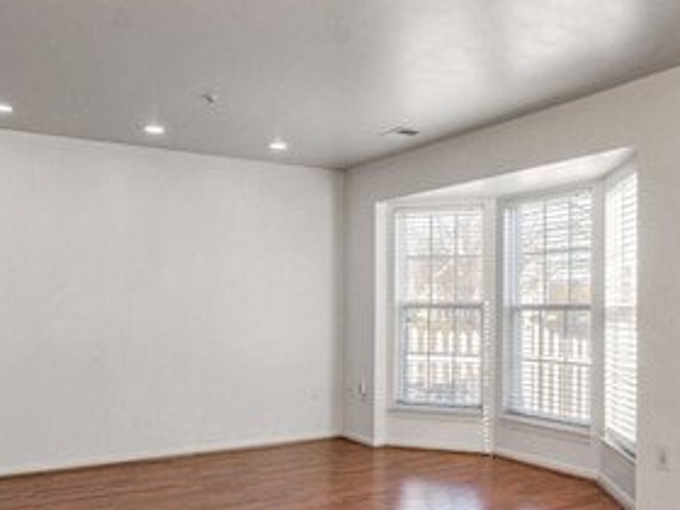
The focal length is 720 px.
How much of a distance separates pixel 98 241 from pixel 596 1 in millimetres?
4156

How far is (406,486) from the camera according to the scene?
482 cm

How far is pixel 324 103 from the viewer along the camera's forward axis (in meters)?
4.60

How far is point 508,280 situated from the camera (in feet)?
19.1

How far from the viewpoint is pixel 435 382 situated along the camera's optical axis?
20.2 ft

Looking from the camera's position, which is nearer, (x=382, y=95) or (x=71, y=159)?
(x=382, y=95)

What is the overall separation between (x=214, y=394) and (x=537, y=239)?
2.98m

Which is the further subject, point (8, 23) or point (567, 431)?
point (567, 431)

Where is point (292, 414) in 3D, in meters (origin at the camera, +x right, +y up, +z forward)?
(-0.41, -1.46, 6.49)

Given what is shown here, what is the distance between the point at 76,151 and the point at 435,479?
3658 millimetres

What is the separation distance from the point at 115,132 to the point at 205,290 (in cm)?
145

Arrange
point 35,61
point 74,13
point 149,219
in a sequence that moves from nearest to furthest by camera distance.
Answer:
1. point 74,13
2. point 35,61
3. point 149,219

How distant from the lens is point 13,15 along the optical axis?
335 cm

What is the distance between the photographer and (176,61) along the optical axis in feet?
12.8

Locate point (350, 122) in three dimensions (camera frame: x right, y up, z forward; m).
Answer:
(0.10, 0.90, 5.07)

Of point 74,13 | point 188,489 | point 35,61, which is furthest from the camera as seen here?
point 188,489

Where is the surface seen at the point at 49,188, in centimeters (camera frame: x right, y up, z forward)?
(-214, 48, 563)

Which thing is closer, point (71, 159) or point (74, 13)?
point (74, 13)

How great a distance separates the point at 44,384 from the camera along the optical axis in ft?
18.1

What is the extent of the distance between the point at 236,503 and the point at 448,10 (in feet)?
10.3

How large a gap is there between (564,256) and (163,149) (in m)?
3.31

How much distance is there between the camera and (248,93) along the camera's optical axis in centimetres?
442

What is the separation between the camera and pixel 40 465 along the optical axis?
5.44 metres
